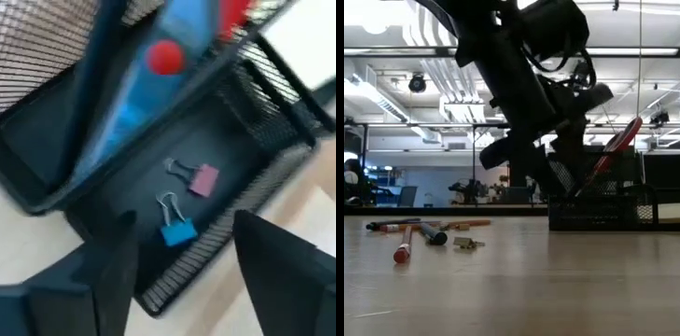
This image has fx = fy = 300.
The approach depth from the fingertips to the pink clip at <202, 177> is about 51mm.
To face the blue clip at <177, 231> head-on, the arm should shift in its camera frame down.
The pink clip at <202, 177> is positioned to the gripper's right.
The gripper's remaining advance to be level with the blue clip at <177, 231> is 35mm.
